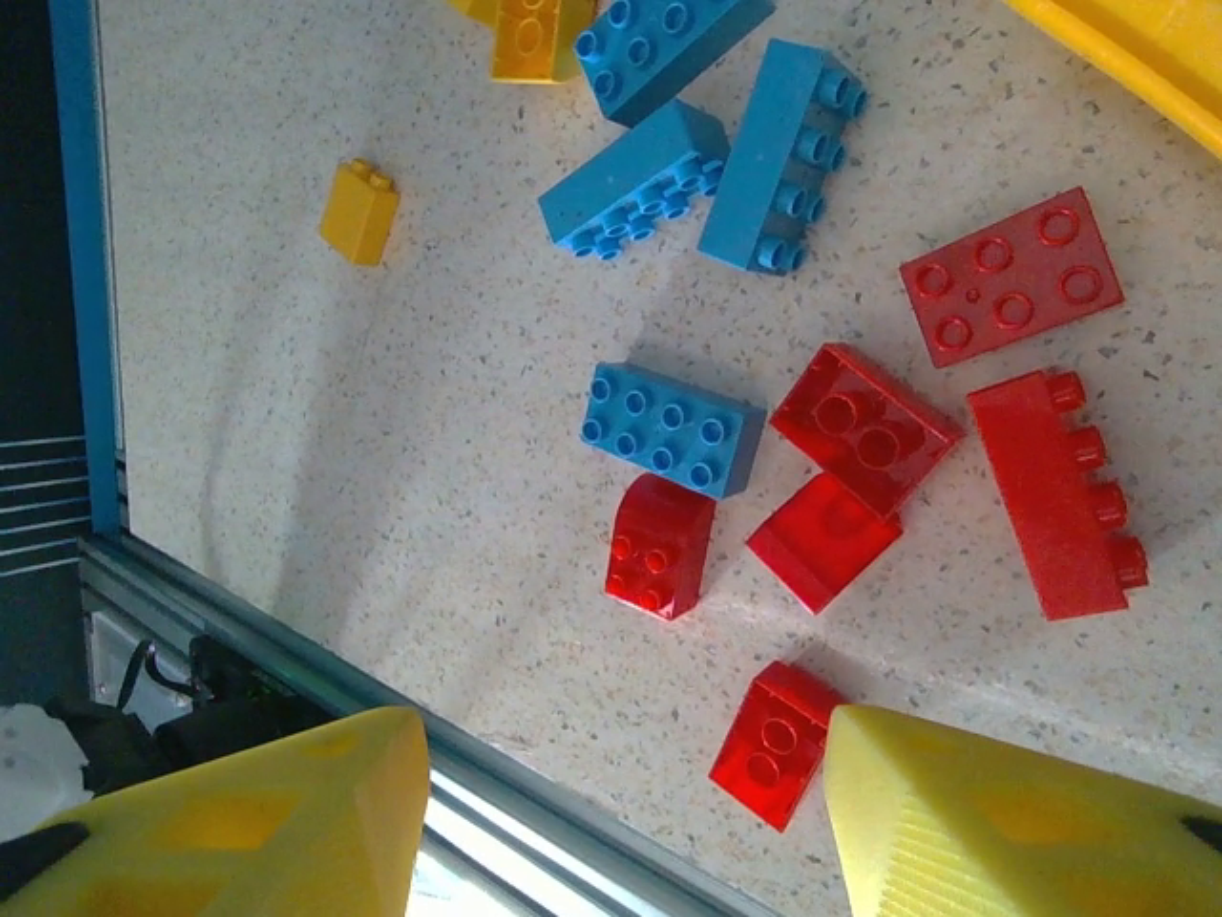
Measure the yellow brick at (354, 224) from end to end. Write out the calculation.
Real size ≈ 4.3 cm
Opposite edges: (345, 256), (372, 169)
Apparent size = sqrt((372 - 345)^2 + (256 - 169)^2) = 91 px
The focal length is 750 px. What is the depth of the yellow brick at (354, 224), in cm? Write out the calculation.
Depth = focal length * real size / apparent size = 750 * 4.3 / 91 = 35.4 cm
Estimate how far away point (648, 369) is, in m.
0.290
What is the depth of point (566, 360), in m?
0.313
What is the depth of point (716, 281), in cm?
26.9
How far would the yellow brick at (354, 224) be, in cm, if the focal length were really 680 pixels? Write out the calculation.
Depth = focal length * real size / apparent size = 680 * 4.3 / 91 = 32.1 cm
